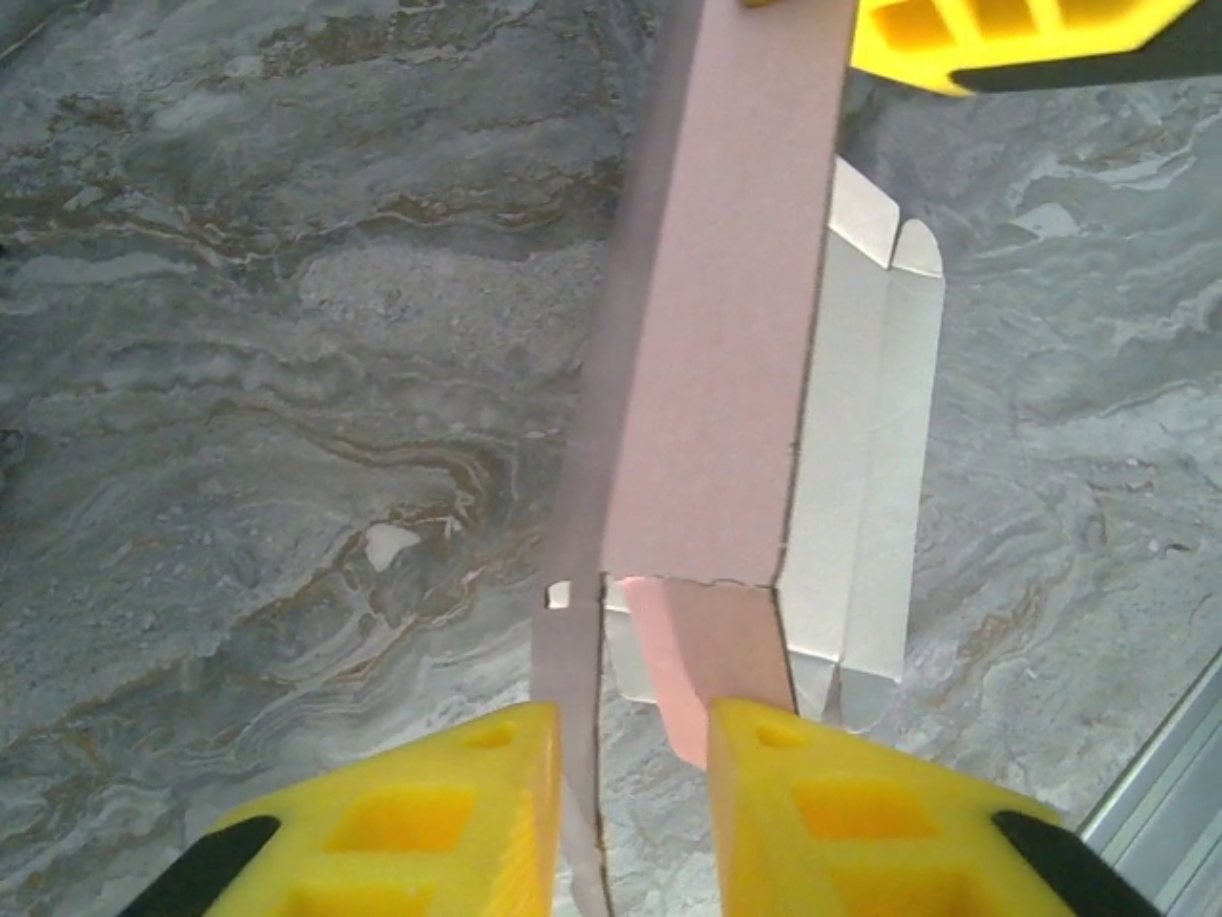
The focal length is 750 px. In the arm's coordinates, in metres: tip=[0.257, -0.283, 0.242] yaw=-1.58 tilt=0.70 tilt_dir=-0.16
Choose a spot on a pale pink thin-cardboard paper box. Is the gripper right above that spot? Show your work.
Pale pink thin-cardboard paper box: pixel (716, 344)
Spot straight below the gripper: (562, 675)
Error right in the picture ≈ 0.011 m
Error up in the picture ≈ 0.050 m
Picture right, in the arm's axes = (cos(yaw), sin(yaw)) = (cos(-1.58), sin(-1.58)) = (-0.009, -1.000)
Picture up, in the arm's axes = (-sin(yaw), cos(yaw)) = (1.000, -0.009)
Move = error right × picture right + error up × picture up = 0.011 × (-0.009, -1.000) + 0.050 × (1.000, -0.009) = (0.050, -0.011) m
Target = tip + move = (0.257, -0.283) + (0.050, -0.011) = (0.307, -0.294) m
Length of the move = √(0.050² + (-0.011)²) = 0.051 m
Lined up (within 0.02 m)? 0.051 ≥ 0.02, so no
